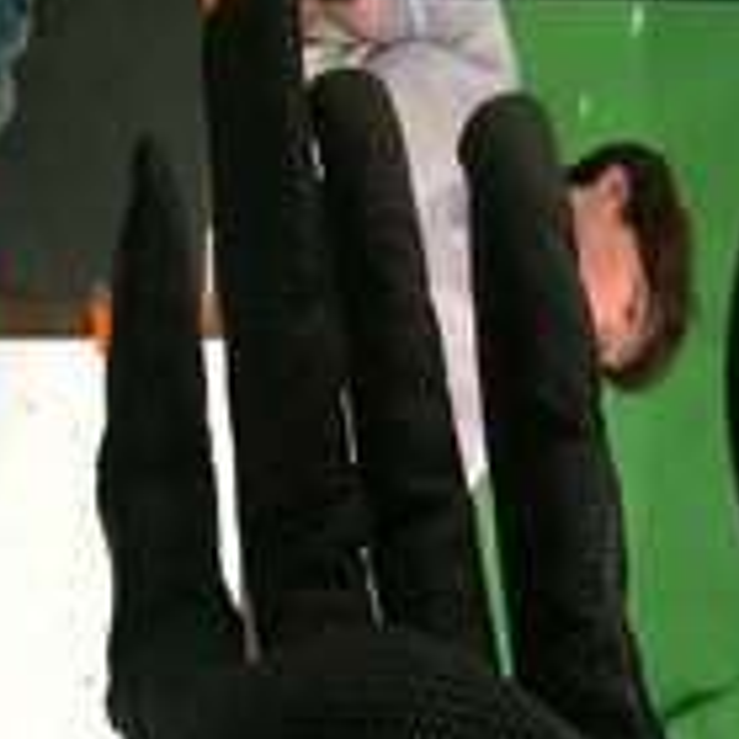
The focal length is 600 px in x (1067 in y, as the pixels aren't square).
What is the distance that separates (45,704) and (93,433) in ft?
0.197

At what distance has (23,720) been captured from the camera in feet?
0.656

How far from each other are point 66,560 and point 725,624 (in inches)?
55.88

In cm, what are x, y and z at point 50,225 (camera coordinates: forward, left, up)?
(21.3, 11.3, 2.8)

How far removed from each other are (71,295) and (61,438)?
0.031 m

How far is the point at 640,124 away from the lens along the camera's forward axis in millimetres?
1183

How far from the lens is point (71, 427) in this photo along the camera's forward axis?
0.738ft

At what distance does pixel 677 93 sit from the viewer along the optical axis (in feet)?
3.834

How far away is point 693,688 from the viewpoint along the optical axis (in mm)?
1300

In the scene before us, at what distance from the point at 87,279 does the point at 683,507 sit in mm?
1331

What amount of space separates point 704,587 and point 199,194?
4.253 ft

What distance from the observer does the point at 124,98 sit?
263mm

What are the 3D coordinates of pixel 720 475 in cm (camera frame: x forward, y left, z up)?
(128.0, -75.7, -12.9)

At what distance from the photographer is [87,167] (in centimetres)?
23.5

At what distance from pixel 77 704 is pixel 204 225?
0.182 metres

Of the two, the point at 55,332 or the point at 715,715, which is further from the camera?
the point at 715,715

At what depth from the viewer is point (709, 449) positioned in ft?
4.194

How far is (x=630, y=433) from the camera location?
1287 mm

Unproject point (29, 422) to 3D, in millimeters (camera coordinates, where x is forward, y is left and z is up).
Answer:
(202, 115, -10)
